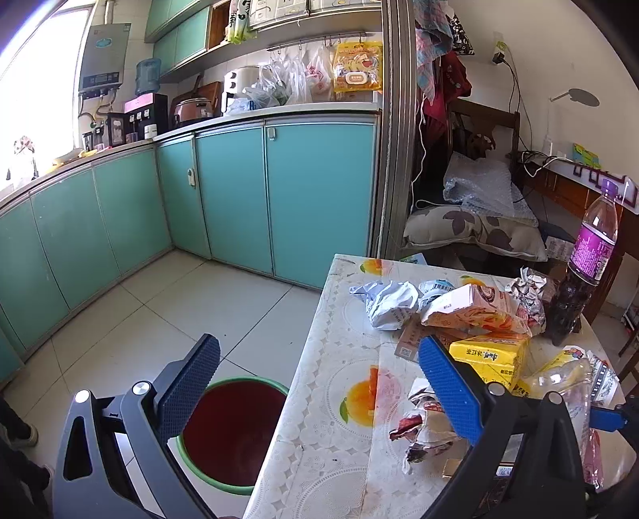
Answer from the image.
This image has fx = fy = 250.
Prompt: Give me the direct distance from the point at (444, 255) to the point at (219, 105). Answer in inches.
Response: 60.9

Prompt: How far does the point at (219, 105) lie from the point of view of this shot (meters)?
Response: 1.234

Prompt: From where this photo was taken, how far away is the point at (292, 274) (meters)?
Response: 1.068

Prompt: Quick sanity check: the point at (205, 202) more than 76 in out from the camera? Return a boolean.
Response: False

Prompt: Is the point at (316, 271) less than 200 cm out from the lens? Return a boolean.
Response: True

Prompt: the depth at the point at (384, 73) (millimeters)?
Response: 374

